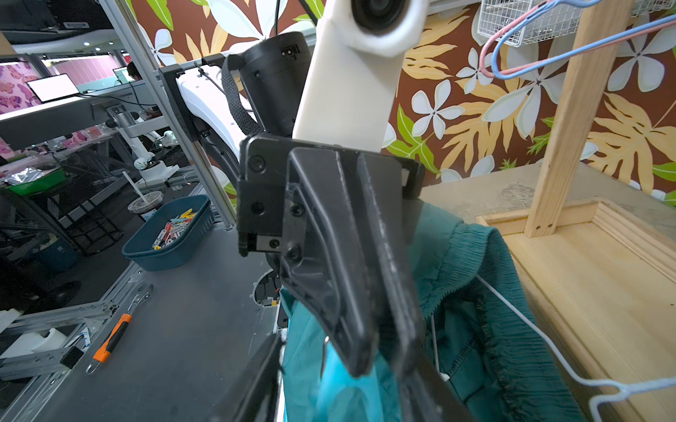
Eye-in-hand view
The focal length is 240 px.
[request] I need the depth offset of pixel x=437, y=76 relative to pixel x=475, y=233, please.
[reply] 32.5 cm.
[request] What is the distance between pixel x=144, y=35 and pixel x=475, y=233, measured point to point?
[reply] 73.0 cm.
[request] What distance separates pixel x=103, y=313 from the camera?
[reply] 55.2 cm.
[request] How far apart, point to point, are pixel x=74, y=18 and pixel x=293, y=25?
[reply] 49.7 cm.
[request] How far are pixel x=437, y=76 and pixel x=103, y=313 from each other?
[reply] 96.4 cm.
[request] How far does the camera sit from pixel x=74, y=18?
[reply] 53.3 cm.
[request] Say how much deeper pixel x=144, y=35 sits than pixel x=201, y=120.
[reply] 13.4 cm.
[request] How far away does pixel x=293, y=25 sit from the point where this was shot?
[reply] 52.0 cm.
